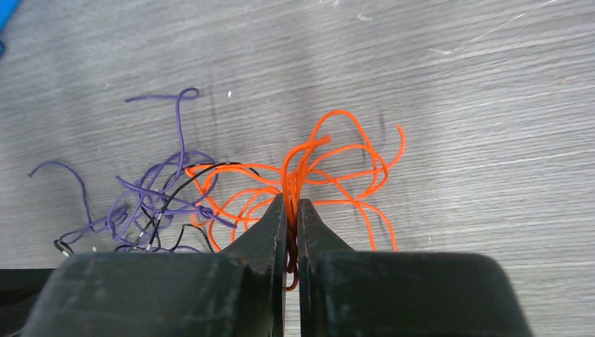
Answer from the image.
the surface at (57, 141) distance from lens (cm) ... 23.2
the surface at (488, 161) depth value (cm) ... 18.0
greater camera distance (the surface at (50, 79), the surface at (480, 130)) ... surface at (50, 79)
distance the surface at (480, 130) to the surface at (402, 58) (cm) ... 6.3
